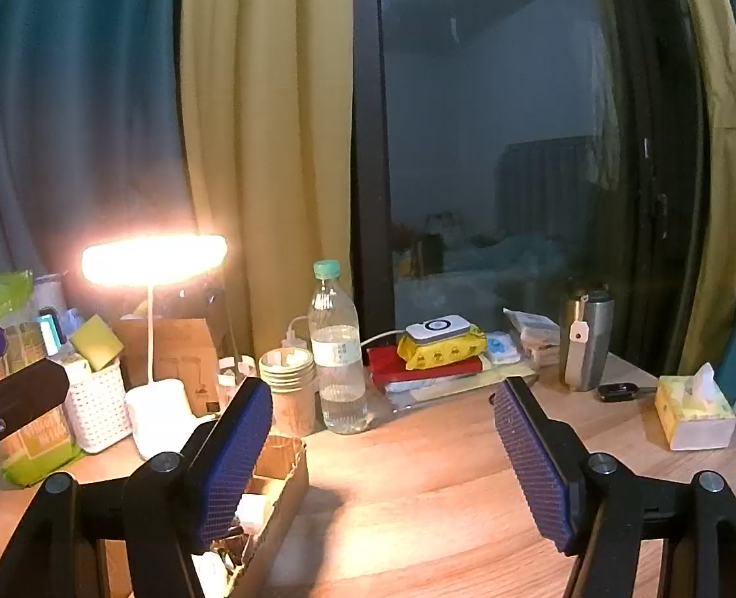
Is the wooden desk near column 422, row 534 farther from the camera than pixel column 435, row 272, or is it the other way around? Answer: pixel column 435, row 272
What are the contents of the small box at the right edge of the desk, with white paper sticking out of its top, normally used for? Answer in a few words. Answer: Wiping hands, noses or spills
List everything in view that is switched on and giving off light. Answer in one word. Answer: Lamp
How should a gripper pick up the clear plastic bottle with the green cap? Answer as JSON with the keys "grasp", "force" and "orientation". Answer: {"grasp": "around the sides of the body", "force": "gentle but firm, so the thin plastic is not crushed", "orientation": "keep upright"}
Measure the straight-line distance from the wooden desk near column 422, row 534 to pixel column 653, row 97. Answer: approximately 120.4 cm
